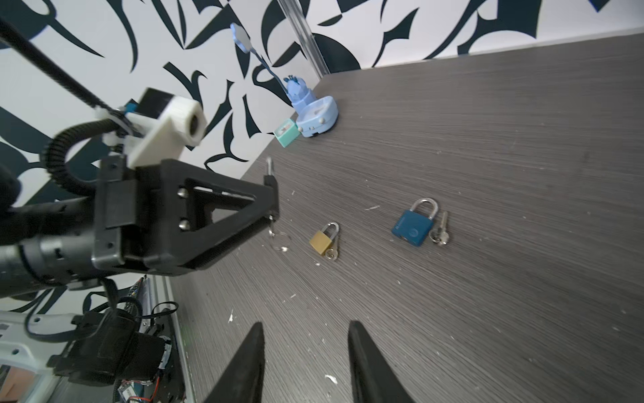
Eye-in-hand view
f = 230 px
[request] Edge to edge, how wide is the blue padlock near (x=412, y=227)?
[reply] 0.036 m
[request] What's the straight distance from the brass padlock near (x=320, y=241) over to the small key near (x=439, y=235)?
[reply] 0.164 m
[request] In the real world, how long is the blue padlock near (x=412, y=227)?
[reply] 0.065 m
